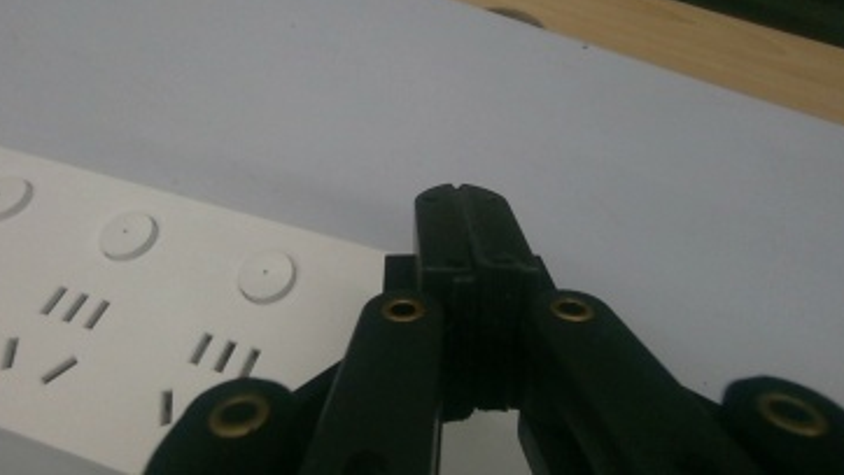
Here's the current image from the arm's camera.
If a caption for this image read 'the white power strip is on the left, the round button seen at (266, 271) is on the right', would the caption contain an error? -> no
If the arm must stay on the far side of the white power strip from the round button seen at (266, 271), which side of the white power strip should it be on, right or left? -> left
